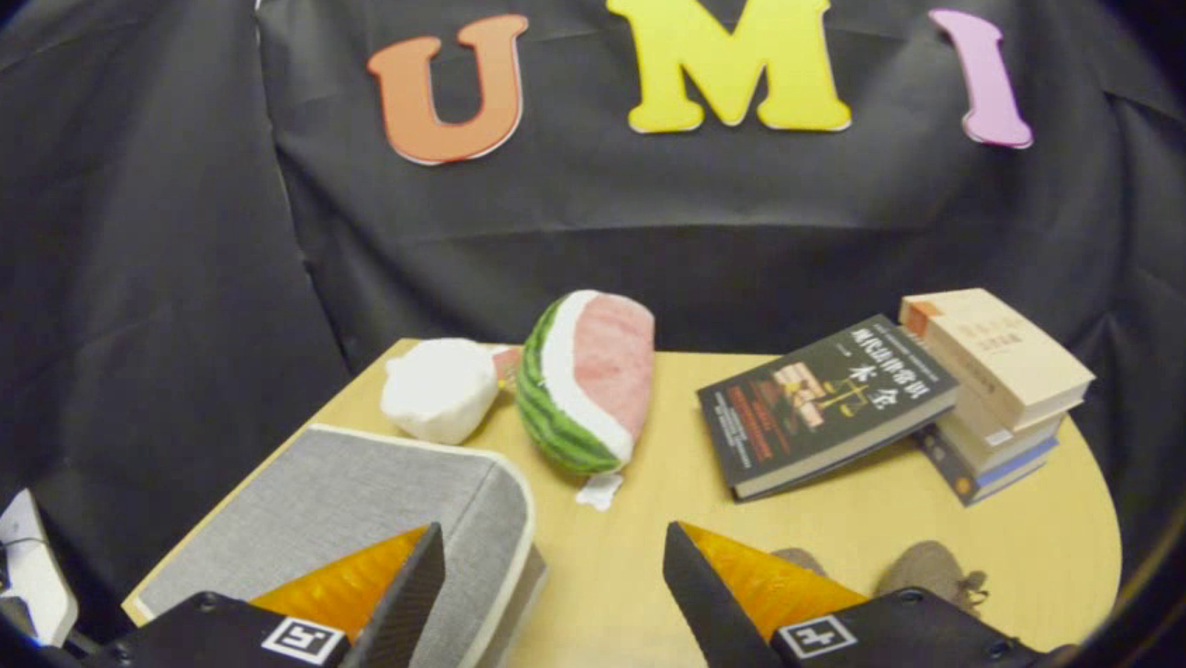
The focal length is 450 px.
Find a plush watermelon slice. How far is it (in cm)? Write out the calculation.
Location: (588, 386)
Edge pixels: (517, 376), (651, 387)
Apparent size = √((651 − 517)² + (387 − 376)²) = 134 px
Real size ≈ 14.4 cm
Depth = focal length × real size / apparent size = 450 × 14.4 / 134 = 48.4 cm
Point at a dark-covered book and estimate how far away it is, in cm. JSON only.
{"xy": [828, 398], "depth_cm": 41.3}
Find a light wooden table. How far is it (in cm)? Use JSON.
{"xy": [624, 602], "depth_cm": 31.6}
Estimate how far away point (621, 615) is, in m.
0.305
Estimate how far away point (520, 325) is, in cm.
86.6
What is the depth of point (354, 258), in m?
0.885
